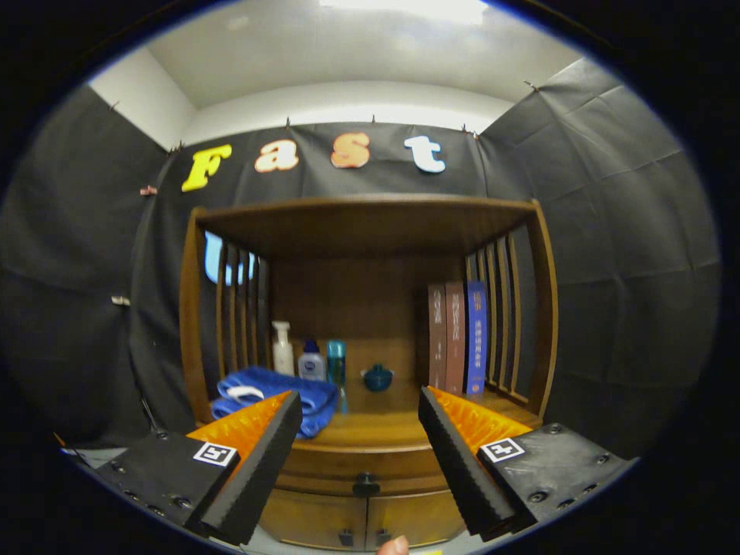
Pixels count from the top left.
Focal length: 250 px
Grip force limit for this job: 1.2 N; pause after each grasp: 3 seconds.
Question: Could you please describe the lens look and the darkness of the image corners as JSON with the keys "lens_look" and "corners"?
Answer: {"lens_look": "wide-angle fisheye", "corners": "black"}

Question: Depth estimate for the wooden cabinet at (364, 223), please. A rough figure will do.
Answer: 40cm.

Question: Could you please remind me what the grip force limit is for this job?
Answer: 1.2 N

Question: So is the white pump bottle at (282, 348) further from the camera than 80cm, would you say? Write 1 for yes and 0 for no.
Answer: 0

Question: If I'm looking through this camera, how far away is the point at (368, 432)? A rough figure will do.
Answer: 31cm.

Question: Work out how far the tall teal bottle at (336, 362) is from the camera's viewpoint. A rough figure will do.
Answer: 49cm.

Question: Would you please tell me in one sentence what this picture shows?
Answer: A fisheye view past two gripper jaws shows a wooden shelf unit holding bottles, a blue towel, a small dark teal pot and some books, with black sheeting and colourful letters behind it.

